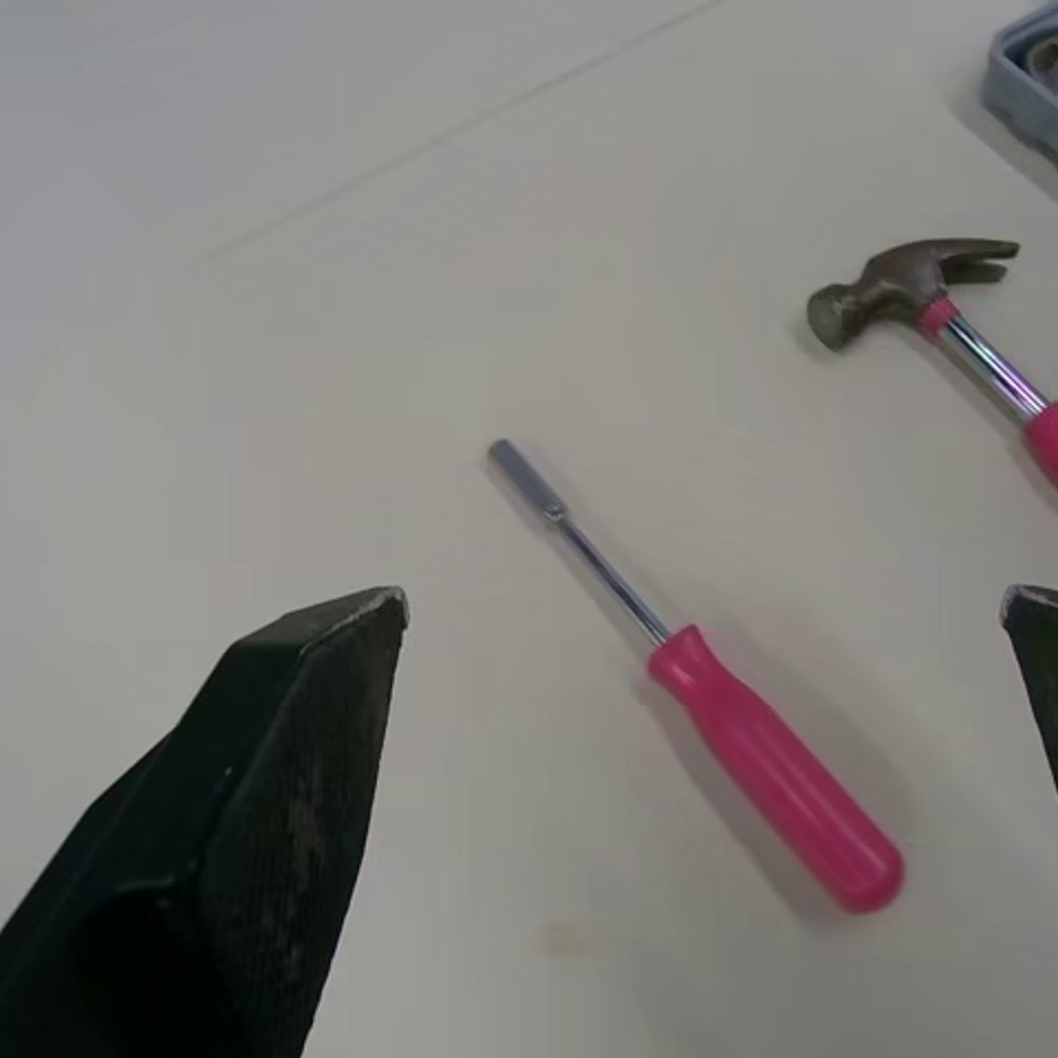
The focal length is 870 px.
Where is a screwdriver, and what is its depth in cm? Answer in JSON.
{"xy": [858, 865], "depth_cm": 20.8}
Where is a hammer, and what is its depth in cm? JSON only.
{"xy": [902, 285], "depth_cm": 28.9}
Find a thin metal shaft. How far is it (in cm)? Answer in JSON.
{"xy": [525, 479], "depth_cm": 27.3}
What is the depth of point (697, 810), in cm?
23.0
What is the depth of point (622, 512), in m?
0.269
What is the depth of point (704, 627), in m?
0.253
